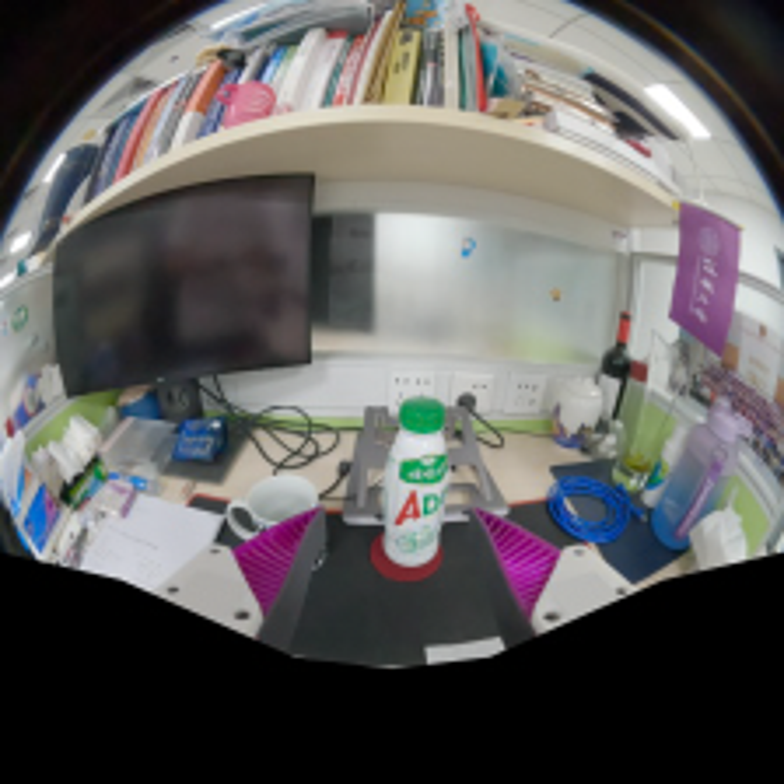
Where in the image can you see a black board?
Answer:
(404, 614)
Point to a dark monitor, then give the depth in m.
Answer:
(194, 281), 0.38m
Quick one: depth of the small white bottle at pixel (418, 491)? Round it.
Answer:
0.26m.
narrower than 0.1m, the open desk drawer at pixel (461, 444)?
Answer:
Open desk drawer not found.
